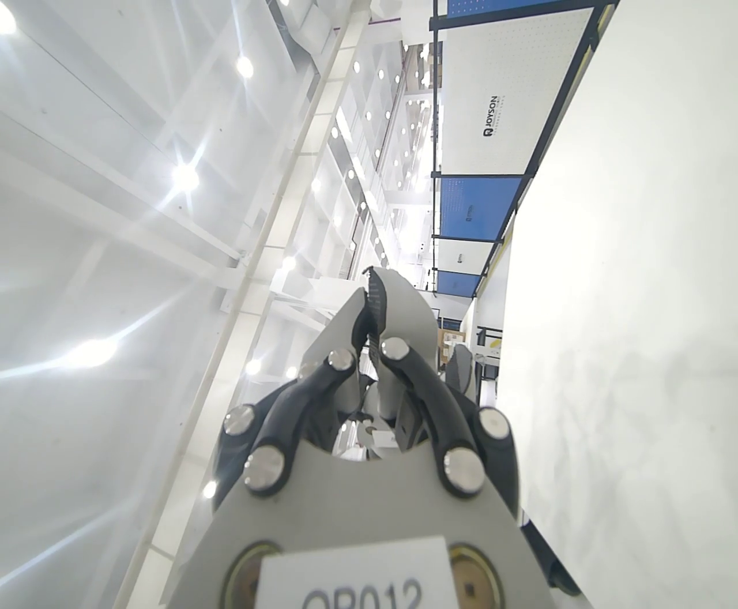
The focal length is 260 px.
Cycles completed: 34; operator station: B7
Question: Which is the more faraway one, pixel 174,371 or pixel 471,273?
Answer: Pixel 471,273.

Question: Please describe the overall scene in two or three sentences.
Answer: A grey and black gripper with a white label occupies the lower centre of the view. Bright lights and pale beams appear on the left, while a row of blue and white panels in dark frames runs along the upper right. A large, plain white surface fills much of the right side.

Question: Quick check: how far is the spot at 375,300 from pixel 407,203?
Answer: 580 centimeters.

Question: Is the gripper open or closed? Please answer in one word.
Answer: Closed

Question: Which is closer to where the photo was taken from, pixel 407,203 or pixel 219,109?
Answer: Pixel 219,109.

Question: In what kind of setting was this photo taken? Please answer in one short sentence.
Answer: It was taken in a large, brightly lit indoor space.

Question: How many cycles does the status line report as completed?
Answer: 34 cycles

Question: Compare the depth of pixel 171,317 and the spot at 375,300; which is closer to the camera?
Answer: The spot at 375,300.

